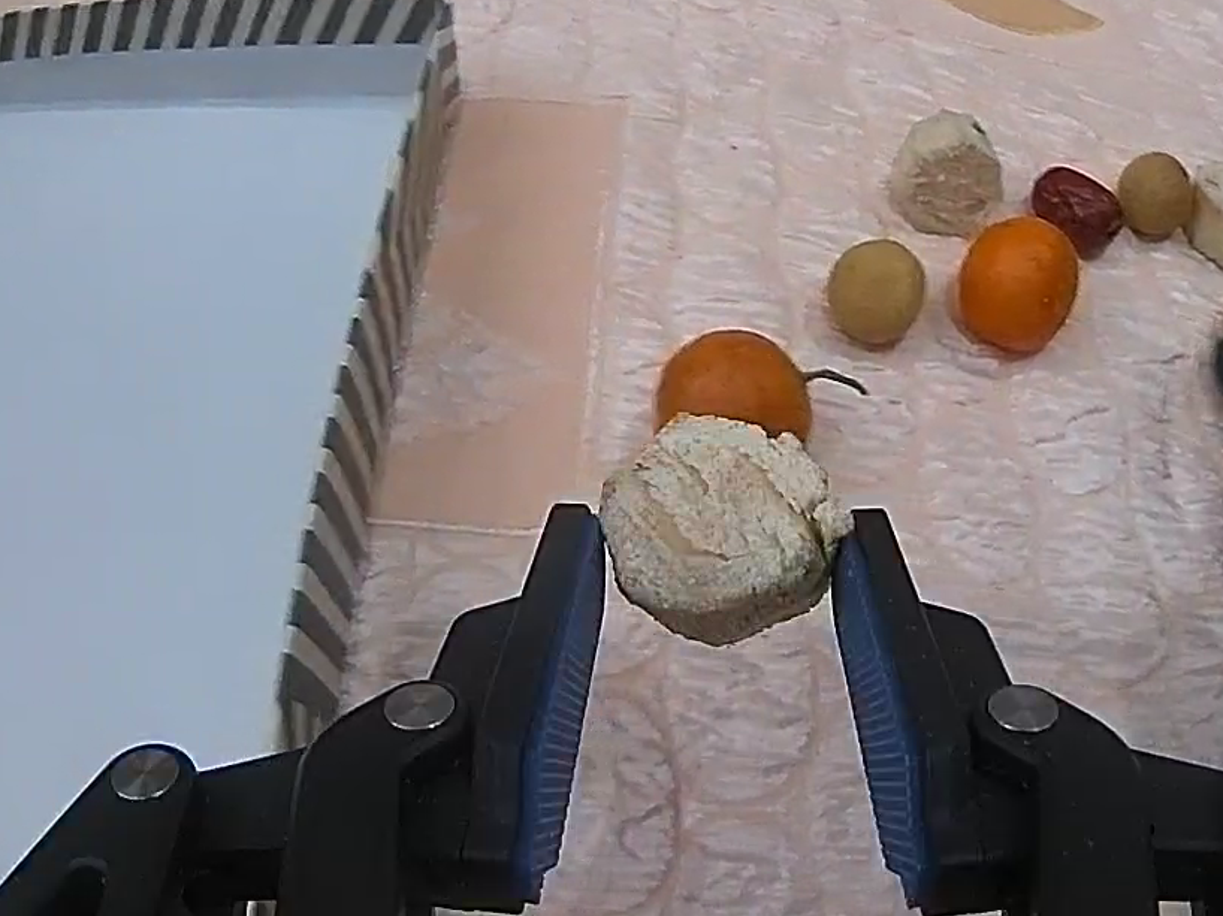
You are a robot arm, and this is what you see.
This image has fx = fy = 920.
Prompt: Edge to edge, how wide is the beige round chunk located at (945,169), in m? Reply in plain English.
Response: Approximately 0.030 m.

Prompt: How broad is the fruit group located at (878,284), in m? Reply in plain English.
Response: About 0.022 m.

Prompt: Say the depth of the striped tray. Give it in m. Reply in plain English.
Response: The camera is 0.234 m from the striped tray.

